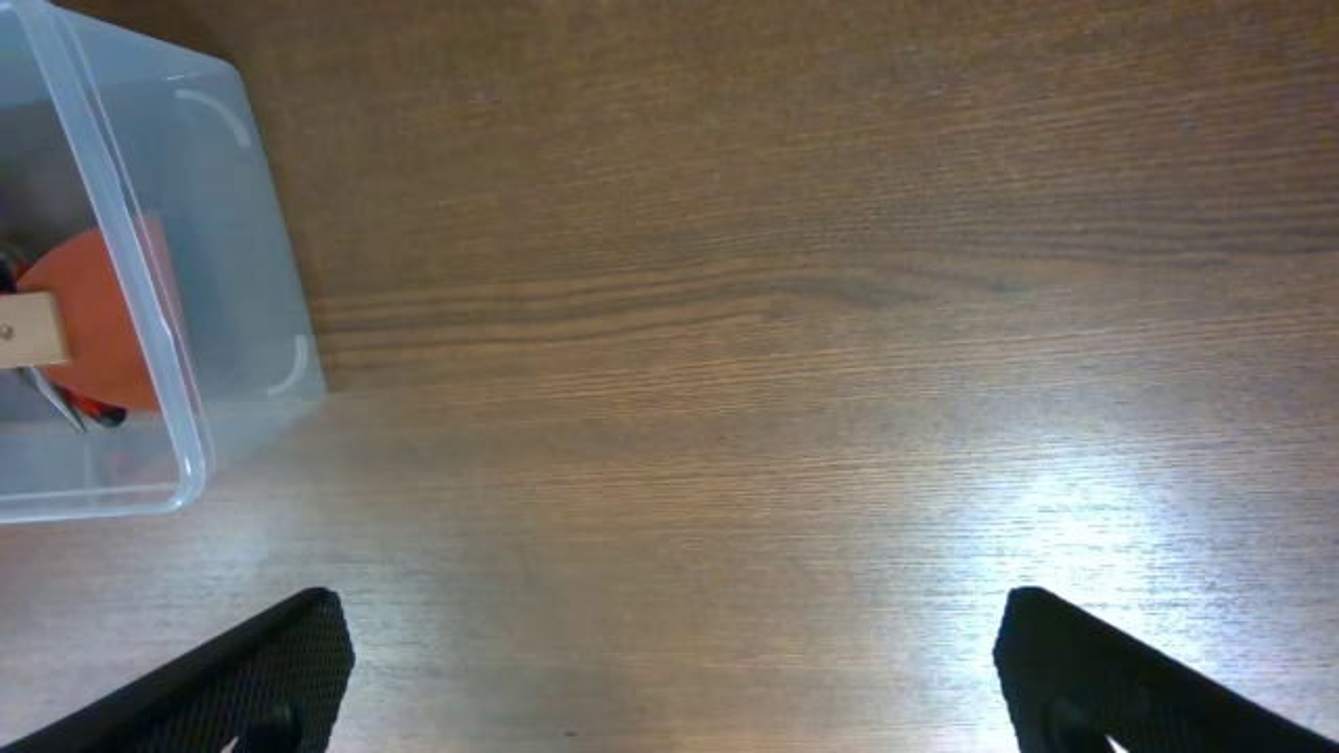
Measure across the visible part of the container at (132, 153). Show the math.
Actual size ≈ 18.0 cm
Opposite edges: (162, 42), (162, 509)
Size in pixels = 509 - 42 = 467 px
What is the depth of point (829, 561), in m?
0.328
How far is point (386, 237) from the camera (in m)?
0.317
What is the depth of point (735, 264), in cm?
29.5
